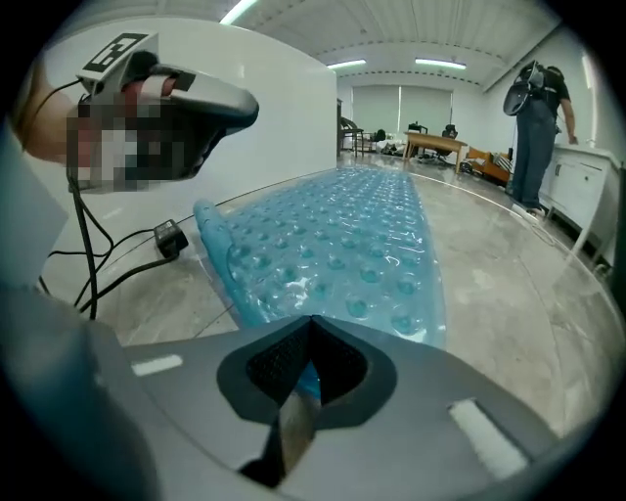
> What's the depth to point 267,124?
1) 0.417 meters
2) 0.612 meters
1
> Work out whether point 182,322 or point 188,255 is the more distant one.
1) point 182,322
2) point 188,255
2
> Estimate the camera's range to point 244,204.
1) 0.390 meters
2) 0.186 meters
1
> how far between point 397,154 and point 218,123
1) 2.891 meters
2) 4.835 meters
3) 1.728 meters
2
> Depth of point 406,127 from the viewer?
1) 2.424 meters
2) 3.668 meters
2
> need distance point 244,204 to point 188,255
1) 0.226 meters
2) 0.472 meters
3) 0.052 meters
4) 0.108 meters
1
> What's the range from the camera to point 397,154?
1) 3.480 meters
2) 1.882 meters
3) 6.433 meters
1
